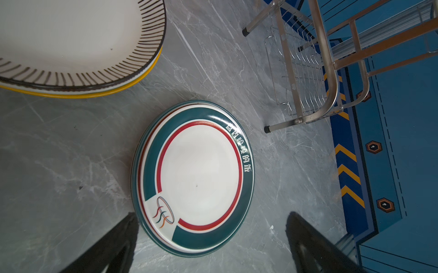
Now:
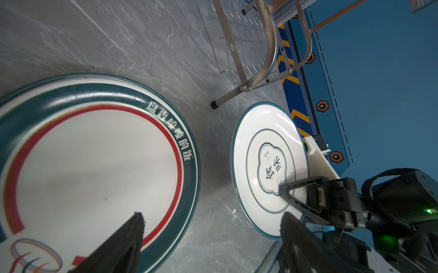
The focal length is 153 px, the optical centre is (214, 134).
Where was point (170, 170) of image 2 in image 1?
[234, 177]
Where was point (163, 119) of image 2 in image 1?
[235, 137]
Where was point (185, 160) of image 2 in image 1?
[245, 171]
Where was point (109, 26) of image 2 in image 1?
[207, 65]
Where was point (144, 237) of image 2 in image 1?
[214, 221]
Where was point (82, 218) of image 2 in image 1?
[185, 195]
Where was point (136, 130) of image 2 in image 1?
[217, 142]
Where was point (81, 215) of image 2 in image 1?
[186, 192]
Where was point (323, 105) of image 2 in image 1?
[375, 146]
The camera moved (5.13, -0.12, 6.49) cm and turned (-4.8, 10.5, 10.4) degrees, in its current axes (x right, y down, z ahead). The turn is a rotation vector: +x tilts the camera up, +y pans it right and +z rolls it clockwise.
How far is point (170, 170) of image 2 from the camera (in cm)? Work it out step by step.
Match in image 1: (234, 177)
Lens distortion: small
With the camera's turn undone = (234, 177) rotated by (4.8, -10.5, -10.4) degrees = (212, 161)
Shift in x = 212 - 170 = 42 px
Pixels from centre = 212 - 214 = -2 px
Depth = (focal length * move right - pixels from centre * move ahead) / shift = (153 * 5.13 - (-2) * 6.49) / 42 = (784.89 - (-12.98)) / 42 = 797.87 / 42 = 19.0 cm
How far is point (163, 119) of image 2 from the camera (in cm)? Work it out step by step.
Match in image 1: (235, 137)
Lens distortion: small
With the camera's turn undone = (235, 137) rotated by (4.8, -10.5, -10.4) degrees = (206, 123)
Shift in x = 206 - 163 = 43 px
Pixels from centre = 206 - 214 = -8 px
Depth = (focal length * move right - pixels from centre * move ahead) / shift = (153 * 5.13 - (-8) * 6.49) / 43 = (784.89 - (-51.92)) / 43 = 836.81 / 43 = 19.5 cm
